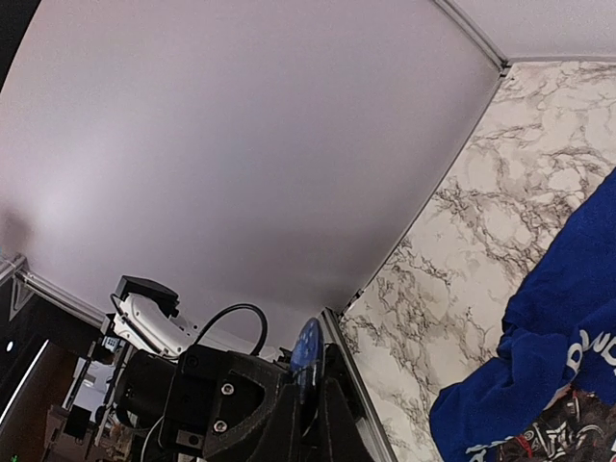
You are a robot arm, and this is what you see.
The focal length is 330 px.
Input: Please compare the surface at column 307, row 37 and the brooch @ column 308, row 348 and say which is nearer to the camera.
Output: The brooch @ column 308, row 348.
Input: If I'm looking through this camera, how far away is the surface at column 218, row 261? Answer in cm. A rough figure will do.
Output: Around 69 centimetres.
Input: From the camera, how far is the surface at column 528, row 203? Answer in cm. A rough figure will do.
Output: Around 41 centimetres.
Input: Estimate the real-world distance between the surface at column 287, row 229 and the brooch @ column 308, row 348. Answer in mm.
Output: Around 594 millimetres.
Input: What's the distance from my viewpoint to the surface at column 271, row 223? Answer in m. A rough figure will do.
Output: Around 0.69 metres.
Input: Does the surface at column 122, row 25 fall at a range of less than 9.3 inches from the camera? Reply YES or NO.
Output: NO.
